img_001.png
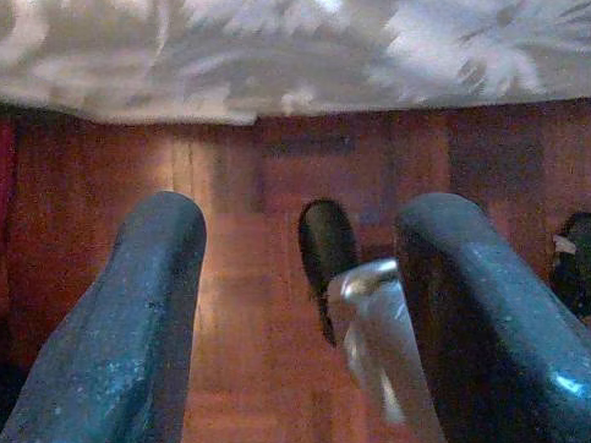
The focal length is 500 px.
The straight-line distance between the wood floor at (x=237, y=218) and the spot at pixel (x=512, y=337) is 62.5 cm.
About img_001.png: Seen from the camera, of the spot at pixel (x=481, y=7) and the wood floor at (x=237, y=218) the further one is the wood floor at (x=237, y=218).
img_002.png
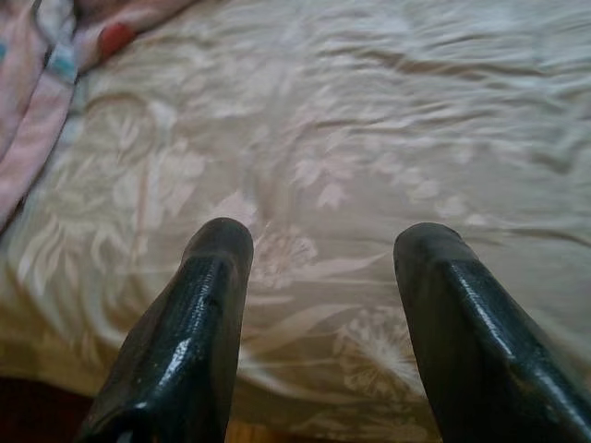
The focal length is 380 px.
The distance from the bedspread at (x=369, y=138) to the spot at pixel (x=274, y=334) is 22.3 cm.
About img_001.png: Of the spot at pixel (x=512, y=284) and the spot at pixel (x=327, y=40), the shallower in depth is the spot at pixel (x=512, y=284).
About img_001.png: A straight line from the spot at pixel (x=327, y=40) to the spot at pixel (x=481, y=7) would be 10.2 cm long.
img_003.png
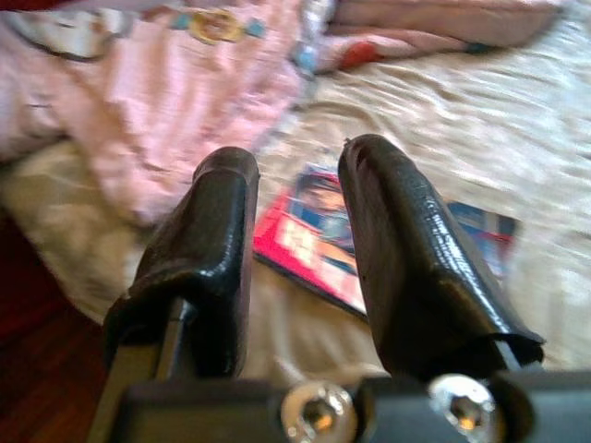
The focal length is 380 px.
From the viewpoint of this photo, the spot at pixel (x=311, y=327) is 30.4 cm away.
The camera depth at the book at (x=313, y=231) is 35.3 cm.
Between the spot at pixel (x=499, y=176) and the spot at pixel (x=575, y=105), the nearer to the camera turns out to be the spot at pixel (x=499, y=176).
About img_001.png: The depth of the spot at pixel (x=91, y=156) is 66.4 cm.
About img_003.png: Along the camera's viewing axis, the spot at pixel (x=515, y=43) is 58.1 cm out.
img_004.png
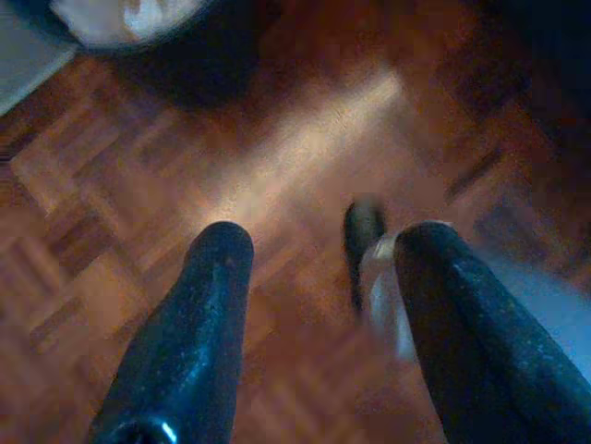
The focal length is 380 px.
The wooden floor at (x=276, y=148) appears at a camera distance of 66.0 cm.
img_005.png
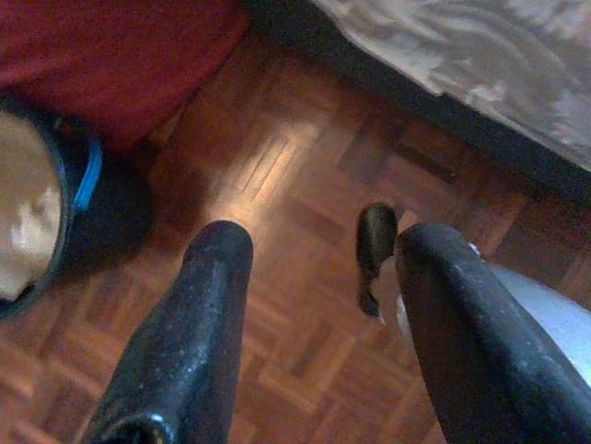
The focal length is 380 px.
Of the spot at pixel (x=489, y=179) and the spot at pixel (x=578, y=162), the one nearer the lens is the spot at pixel (x=578, y=162).
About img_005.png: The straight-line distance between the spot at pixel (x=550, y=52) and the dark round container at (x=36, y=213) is 69.1 cm.
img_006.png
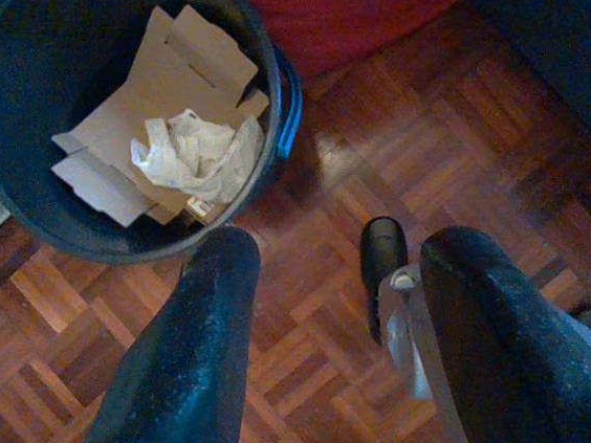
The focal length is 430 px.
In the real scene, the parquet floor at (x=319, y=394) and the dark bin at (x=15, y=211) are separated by 49.1 cm, point to point.
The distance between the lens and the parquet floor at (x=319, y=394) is 67.0 cm.
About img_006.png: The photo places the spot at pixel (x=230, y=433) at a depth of 6.7 cm.
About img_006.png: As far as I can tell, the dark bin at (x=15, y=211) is 41.7 cm from the camera.
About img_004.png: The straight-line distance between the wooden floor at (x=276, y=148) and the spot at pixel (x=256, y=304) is 27.8 cm.
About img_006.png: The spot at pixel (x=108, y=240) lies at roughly 46.0 cm from the camera.
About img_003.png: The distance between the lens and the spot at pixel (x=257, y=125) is 45.0 cm.
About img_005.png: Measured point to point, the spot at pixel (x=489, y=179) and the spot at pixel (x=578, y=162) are 20.1 cm apart.
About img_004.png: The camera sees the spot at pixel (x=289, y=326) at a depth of 65.6 cm.
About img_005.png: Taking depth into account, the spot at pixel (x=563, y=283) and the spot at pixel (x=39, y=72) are 86.3 cm apart.
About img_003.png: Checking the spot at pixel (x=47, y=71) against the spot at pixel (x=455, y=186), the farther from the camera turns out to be the spot at pixel (x=47, y=71).
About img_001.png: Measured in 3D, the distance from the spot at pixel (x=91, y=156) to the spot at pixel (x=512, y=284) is 67.9 cm.
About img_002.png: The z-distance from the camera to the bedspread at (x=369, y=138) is 39.6 cm.
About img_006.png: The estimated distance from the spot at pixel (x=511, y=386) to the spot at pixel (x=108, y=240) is 46.3 cm.
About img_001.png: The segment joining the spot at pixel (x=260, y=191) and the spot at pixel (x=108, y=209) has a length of 21.5 cm.
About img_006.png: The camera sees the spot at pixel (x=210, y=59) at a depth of 48.5 cm.
